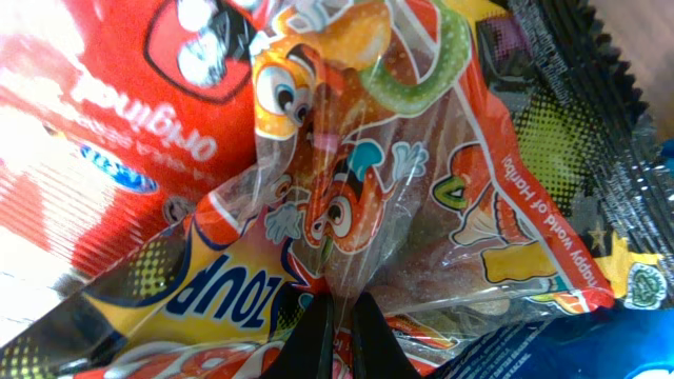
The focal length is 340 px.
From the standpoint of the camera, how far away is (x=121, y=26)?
7.4 centimetres

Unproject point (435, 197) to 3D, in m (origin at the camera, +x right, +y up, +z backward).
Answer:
(0.029, -0.002, -0.103)

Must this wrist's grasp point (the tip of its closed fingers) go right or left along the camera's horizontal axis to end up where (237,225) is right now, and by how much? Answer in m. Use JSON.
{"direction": "left", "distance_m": 0.025}

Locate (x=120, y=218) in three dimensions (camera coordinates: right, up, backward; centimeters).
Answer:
(-5.5, -0.7, -8.6)

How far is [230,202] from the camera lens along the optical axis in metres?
0.087

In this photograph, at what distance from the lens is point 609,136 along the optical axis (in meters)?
0.111

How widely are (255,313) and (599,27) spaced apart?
0.133 meters

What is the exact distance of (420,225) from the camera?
105 mm

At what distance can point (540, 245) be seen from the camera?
10.8cm

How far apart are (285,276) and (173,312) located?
0.029 m

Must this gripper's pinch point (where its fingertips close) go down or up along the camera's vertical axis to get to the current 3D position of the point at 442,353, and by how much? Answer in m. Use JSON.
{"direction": "down", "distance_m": 0.019}

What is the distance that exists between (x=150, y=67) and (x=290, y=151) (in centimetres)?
3.8

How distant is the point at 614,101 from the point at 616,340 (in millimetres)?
78

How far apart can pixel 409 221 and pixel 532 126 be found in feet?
0.170

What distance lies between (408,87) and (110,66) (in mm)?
73

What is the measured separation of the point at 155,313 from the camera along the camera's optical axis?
0.266 ft

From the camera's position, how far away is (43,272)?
0.081 meters

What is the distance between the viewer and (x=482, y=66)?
10.3cm

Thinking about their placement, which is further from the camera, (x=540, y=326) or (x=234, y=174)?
(x=540, y=326)

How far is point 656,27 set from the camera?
0.369ft

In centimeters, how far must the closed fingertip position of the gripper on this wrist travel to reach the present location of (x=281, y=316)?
1.5

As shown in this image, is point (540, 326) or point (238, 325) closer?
point (238, 325)

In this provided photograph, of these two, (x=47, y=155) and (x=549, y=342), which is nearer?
(x=47, y=155)

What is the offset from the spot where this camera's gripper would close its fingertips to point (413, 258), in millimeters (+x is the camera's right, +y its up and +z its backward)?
(24, 12, -11)

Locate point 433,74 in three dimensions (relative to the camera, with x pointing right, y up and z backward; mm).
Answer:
(27, 33, -97)
